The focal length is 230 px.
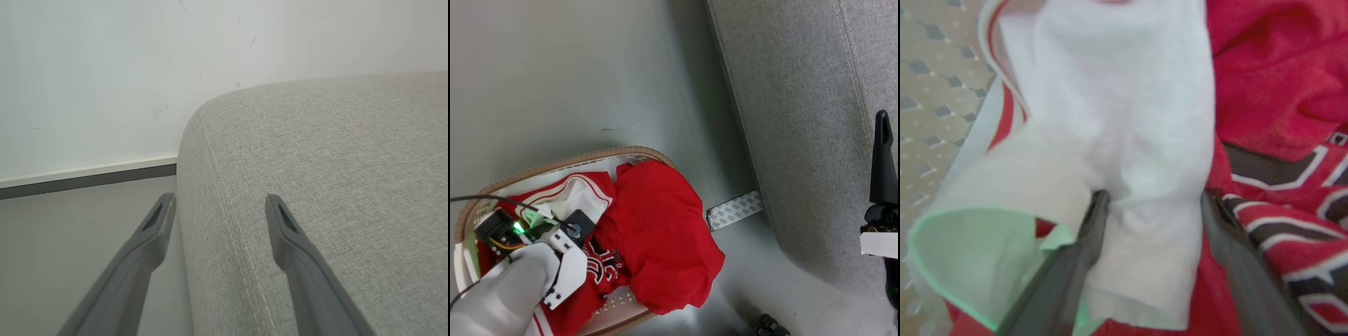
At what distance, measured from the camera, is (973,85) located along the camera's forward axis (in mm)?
113

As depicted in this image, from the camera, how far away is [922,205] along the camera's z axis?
110 millimetres

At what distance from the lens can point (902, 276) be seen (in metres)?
0.11

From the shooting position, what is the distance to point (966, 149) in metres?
0.12

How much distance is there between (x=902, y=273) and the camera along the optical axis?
107mm

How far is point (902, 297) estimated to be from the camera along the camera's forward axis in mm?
107

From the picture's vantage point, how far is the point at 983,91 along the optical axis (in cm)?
11.9

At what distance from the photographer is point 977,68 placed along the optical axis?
11.0cm
